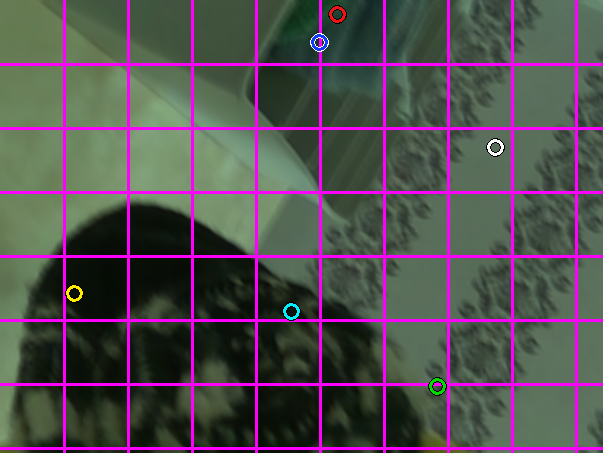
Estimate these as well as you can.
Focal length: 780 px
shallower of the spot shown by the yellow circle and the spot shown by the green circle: The spot shown by the yellow circle
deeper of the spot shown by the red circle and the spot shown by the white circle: The spot shown by the white circle
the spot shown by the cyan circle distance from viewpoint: 7 cm
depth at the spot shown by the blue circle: 21 cm
